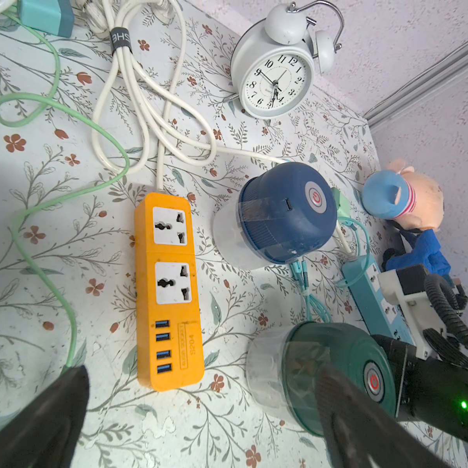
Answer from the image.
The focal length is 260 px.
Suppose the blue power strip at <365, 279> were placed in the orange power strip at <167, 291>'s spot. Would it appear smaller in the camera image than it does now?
No.
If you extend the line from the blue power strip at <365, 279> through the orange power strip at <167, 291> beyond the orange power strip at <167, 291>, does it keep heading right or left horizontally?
Left.
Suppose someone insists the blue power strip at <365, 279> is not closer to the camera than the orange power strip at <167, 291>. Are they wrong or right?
Right.
